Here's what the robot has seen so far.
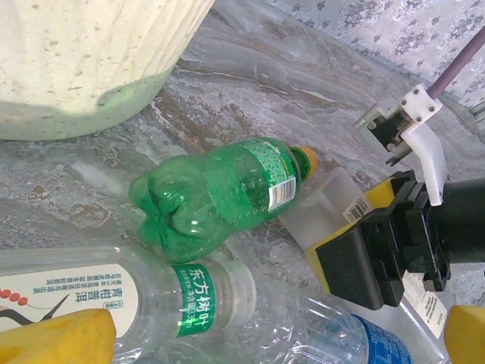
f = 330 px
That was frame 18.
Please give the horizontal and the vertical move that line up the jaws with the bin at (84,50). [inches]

3.4 left and 2.8 up

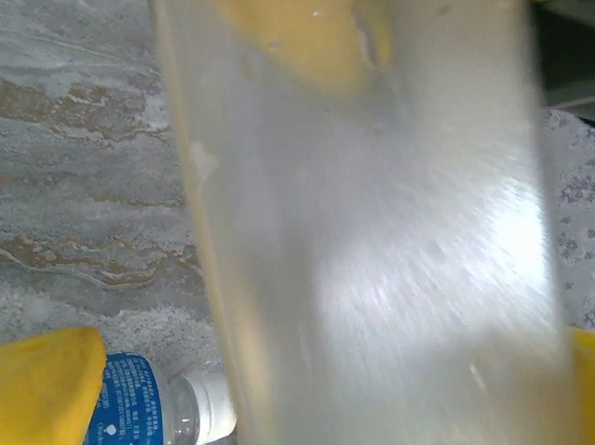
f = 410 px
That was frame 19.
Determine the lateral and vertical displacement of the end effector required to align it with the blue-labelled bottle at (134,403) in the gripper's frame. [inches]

2.6 left and 2.7 down

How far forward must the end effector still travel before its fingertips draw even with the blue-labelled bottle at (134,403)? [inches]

1.5

